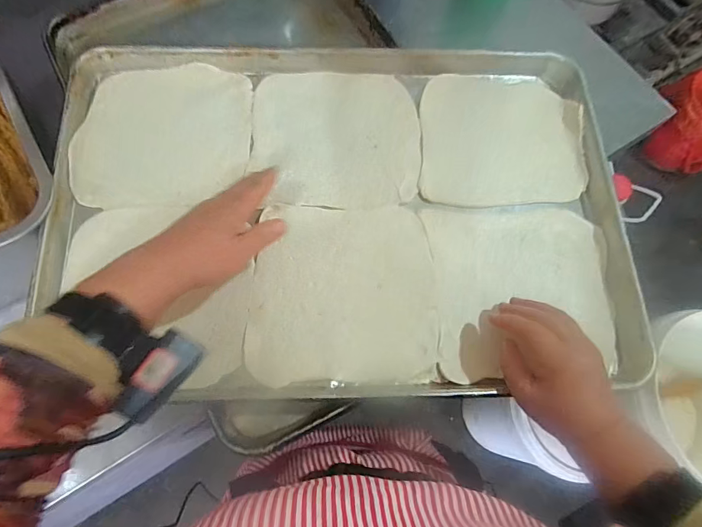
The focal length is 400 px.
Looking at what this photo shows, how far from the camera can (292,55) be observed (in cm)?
49.8

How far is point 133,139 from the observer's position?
1.439 ft

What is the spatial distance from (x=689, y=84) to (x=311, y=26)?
1535 mm

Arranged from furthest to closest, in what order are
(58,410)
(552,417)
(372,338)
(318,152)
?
1. (318,152)
2. (372,338)
3. (552,417)
4. (58,410)

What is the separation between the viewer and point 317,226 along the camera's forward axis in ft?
1.440

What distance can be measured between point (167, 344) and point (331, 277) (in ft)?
0.616

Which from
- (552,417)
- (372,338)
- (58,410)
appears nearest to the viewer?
(58,410)

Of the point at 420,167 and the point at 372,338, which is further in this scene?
the point at 420,167

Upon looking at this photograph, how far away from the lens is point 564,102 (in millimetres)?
538

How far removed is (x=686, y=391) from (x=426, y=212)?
75.2 cm

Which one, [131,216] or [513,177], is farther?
[513,177]

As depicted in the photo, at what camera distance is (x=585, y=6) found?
1280 millimetres

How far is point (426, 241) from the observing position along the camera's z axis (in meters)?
0.449

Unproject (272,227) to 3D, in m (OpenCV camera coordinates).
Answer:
(-0.072, -0.031, 0.353)

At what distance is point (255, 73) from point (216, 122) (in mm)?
84

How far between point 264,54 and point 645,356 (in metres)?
0.527

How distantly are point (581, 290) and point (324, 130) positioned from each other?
33.6cm

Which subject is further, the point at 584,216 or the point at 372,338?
the point at 584,216

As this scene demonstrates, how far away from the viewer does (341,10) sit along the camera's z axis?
59.8 centimetres

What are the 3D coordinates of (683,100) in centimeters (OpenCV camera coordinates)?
(111.3, -54.1, 154.8)

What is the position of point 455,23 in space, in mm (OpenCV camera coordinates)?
(192, -453, 834)

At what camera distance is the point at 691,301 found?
1681mm

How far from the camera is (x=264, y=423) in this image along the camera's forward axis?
15.40 inches
